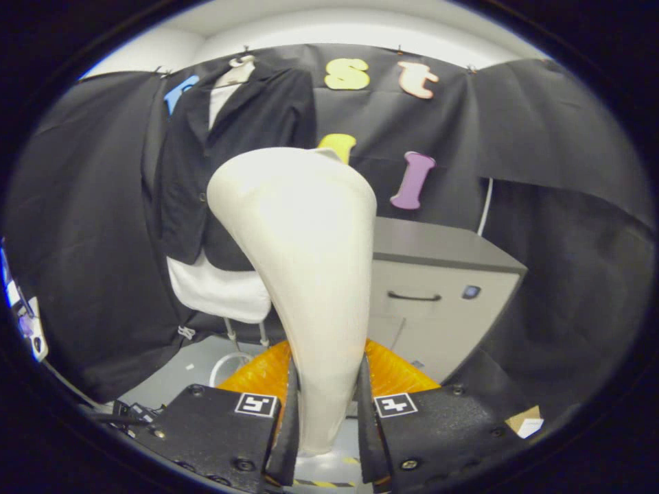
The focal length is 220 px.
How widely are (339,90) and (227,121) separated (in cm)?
60.2

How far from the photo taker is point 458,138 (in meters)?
0.758

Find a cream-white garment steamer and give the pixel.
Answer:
[298,261]

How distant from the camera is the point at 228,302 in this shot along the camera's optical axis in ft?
1.609

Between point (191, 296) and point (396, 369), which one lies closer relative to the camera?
point (396, 369)

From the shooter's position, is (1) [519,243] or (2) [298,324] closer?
(2) [298,324]

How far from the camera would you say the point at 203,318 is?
134.2 cm

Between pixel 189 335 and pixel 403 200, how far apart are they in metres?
1.653

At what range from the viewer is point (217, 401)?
0.181 ft

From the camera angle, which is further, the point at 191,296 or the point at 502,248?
the point at 502,248

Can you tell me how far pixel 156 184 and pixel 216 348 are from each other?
4.321 ft

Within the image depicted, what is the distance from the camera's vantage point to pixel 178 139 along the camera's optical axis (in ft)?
1.240

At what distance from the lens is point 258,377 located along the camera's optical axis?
0.085 meters

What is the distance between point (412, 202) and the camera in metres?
0.906

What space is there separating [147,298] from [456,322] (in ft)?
5.009

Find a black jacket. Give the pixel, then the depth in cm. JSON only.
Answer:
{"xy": [202, 169], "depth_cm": 39.3}

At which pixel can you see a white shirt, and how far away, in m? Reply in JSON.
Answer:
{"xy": [220, 291], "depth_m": 0.484}

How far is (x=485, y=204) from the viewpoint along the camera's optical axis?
0.808 m

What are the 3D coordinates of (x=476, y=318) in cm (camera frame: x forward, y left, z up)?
(43.1, -35.2, -19.4)

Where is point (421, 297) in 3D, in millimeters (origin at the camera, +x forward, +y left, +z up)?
(415, -184, -115)

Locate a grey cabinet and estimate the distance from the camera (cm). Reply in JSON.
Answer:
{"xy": [443, 288], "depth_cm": 40.2}
